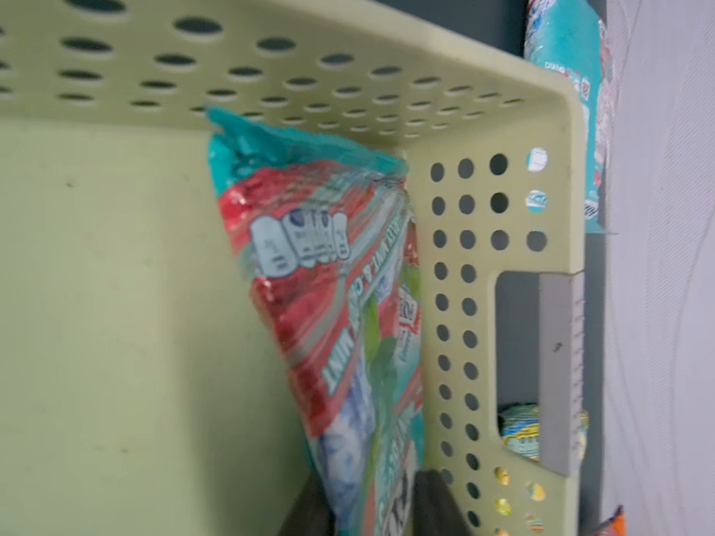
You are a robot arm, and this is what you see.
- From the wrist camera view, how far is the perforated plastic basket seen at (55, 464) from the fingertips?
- 0.097 m from the fingertips.
